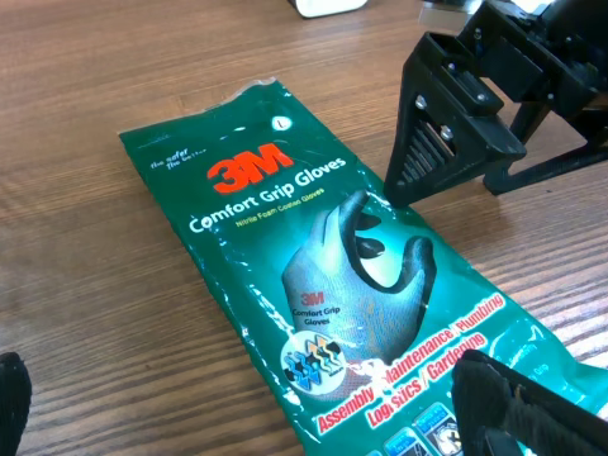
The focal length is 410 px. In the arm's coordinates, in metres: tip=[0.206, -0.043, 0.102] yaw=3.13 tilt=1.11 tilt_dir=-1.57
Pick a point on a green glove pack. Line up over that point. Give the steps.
Green glove pack: at (359, 305)
Going straight down, the gripper lands: below the picture
Gap right in the picture ≈ 0.058 m
Gap up in the picture ≈ 0.069 m
Picture right, in the arm's axes = (cos(yaw), sin(yaw)) = (cos(3.13), sin(3.13)) = (-1.000, 0.012)
Picture up, in the arm's axes = (-sin(yaw), cos(yaw)) = (-0.012, -1.000)
Move = gap right * picture right + gap up * picture up = 0.058 * (-1.000, 0.012) + 0.069 * (-0.012, -1.000) = (-0.059, -0.068) m
Goal = tip + move = (0.206, -0.043) + (-0.059, -0.068) = (0.147, -0.111) m
Length of the move = sqrt((-0.059)^2 + (-0.068)^2) = 0.090 m
Lined up before moving (within 0.02 m)? 0.090 >= 0.02, so no
